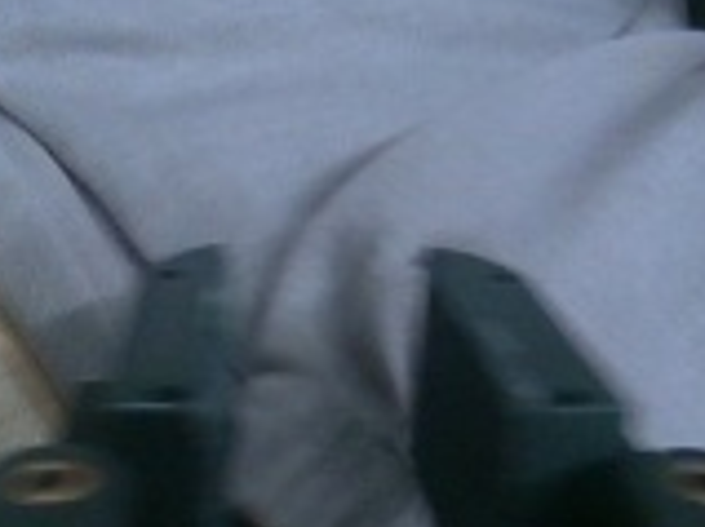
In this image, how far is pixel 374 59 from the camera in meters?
0.165

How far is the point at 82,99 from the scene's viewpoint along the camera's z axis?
0.419 feet

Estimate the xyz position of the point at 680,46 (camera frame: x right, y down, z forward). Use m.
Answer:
(0.061, -0.041, 0.191)

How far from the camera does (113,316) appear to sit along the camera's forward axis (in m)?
0.102

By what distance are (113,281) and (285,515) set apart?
0.108ft

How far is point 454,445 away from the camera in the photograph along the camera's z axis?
8.6 cm

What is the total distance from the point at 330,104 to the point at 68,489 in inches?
3.74

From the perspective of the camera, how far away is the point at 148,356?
81 mm

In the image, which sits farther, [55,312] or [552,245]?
[552,245]

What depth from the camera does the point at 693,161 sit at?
17.7cm

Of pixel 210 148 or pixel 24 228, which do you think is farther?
pixel 210 148

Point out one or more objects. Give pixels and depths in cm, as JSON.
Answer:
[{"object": "grey garment", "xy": [450, 104], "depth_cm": 16.5}]

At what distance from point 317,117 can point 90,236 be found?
4.7 centimetres

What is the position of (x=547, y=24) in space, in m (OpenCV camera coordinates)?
(0.036, -0.045, 0.188)

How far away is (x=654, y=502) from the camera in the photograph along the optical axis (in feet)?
0.231

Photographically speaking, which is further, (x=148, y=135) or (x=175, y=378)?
(x=148, y=135)

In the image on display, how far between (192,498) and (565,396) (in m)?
0.030

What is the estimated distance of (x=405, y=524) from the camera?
0.341ft
